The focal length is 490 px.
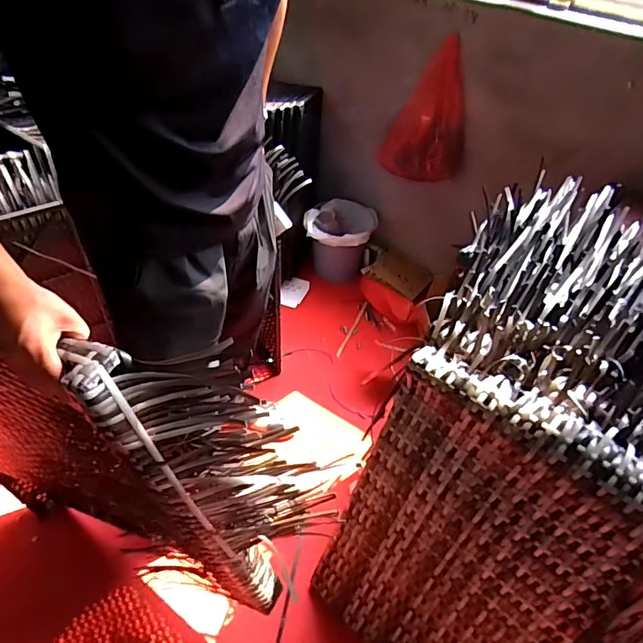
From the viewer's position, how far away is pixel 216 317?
2.609 feet

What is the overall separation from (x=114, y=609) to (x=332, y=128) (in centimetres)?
157.4

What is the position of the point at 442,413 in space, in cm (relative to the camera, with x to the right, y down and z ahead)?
(20.2, 15.4, 81.7)

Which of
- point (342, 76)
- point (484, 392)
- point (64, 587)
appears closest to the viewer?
point (484, 392)

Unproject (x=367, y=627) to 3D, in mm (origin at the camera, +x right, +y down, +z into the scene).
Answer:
(100, 663, 1058)

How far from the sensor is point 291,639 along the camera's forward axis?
1087mm

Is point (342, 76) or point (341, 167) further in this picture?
point (341, 167)

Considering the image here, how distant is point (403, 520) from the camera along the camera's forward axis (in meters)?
0.921

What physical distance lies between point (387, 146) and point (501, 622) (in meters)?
1.345

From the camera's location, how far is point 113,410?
1.792 feet

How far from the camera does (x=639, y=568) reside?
68.2cm

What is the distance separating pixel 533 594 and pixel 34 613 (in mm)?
1057

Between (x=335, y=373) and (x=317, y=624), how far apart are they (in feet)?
2.344

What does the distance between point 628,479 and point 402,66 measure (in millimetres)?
1311

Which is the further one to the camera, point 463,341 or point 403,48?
point 403,48

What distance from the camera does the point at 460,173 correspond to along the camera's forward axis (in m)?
1.569

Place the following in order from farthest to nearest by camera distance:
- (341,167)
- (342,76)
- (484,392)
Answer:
(341,167) → (342,76) → (484,392)

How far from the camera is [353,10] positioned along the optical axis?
1.466 metres

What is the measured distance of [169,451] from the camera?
63.6 centimetres

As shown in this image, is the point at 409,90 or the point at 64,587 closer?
the point at 64,587

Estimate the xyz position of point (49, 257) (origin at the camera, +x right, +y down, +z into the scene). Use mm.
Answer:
(-649, -153, 1167)

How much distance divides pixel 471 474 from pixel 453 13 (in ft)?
3.943

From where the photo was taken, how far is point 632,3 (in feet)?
3.921
